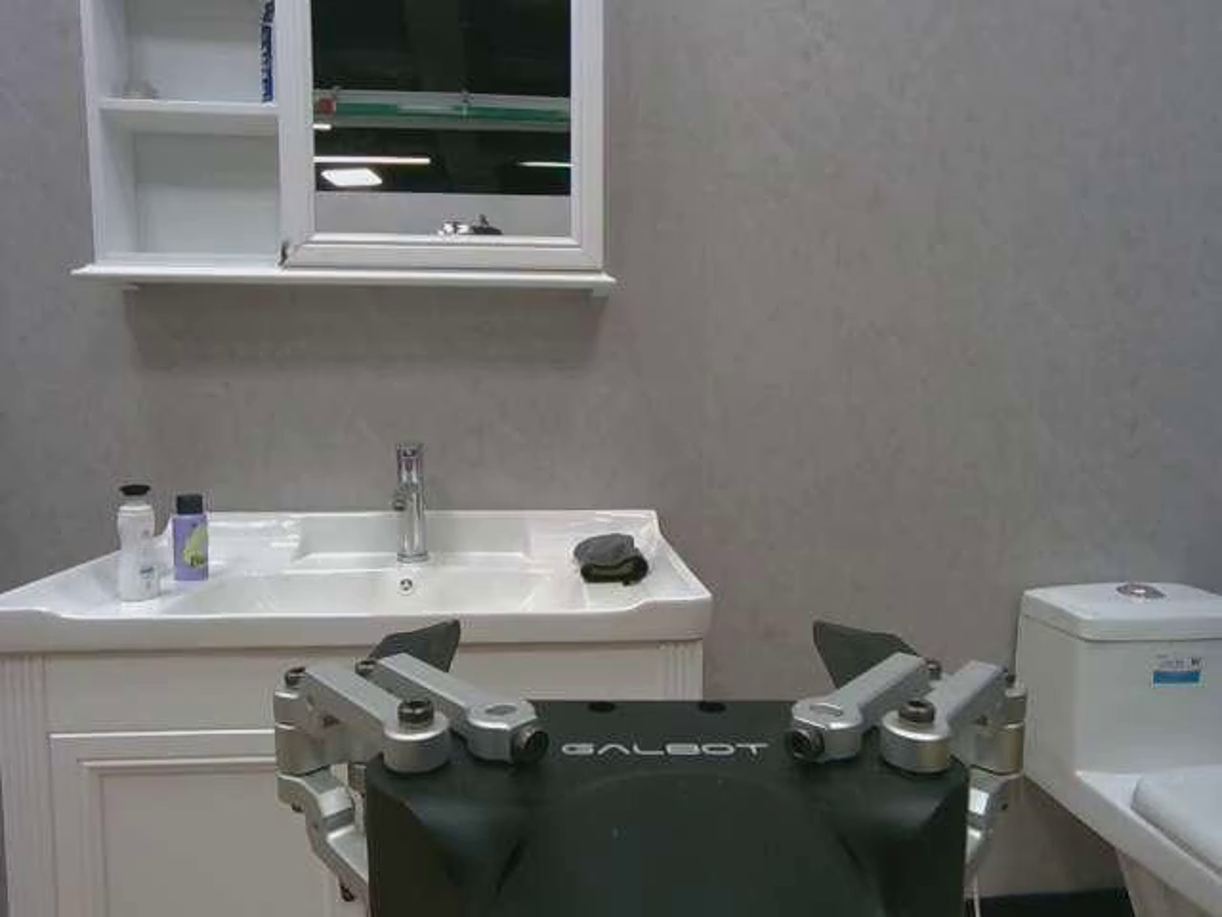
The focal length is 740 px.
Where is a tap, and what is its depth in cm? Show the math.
Location: (409, 453)
Endpoints: (406, 443), (411, 562)
Span in pixels = sqrt((411 - 406)**2 + (562 - 443)**2) = 119 px
True span ~ 18.9 cm
Depth = focal length * true span / span in pixels = 740 * 18.9 / 119 = 117.5 cm
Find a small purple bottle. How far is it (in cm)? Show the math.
Location: (188, 524)
Endpoints: (189, 493), (189, 579)
Span in pixels = 579 - 493 = 86 px
True span ~ 12.1 cm
Depth = focal length * true span / span in pixels = 740 * 12.1 / 86 = 104.1 cm
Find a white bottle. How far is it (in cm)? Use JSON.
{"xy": [138, 549], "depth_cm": 92.2}
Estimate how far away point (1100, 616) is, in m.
1.195
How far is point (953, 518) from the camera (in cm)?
131.8
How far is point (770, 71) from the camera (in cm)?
121.7
